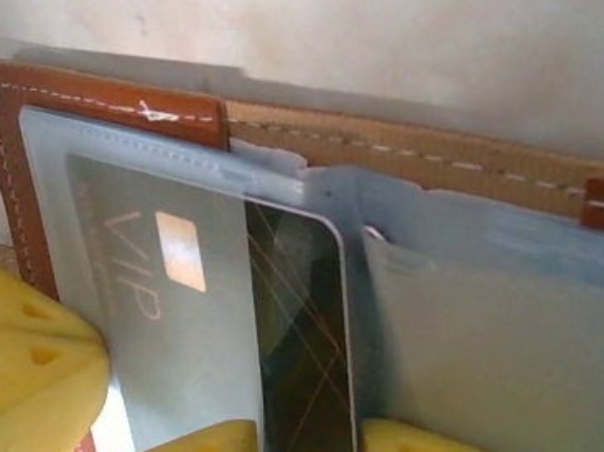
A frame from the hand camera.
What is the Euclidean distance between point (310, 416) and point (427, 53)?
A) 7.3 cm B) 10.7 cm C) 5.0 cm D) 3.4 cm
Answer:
C)
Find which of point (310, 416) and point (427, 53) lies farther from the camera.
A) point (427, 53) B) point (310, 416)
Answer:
B)
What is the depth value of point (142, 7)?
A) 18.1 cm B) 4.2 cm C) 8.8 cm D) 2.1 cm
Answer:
C)
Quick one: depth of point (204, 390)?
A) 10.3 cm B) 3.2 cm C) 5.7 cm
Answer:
A)
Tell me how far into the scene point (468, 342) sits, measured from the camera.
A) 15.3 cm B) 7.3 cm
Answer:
B)
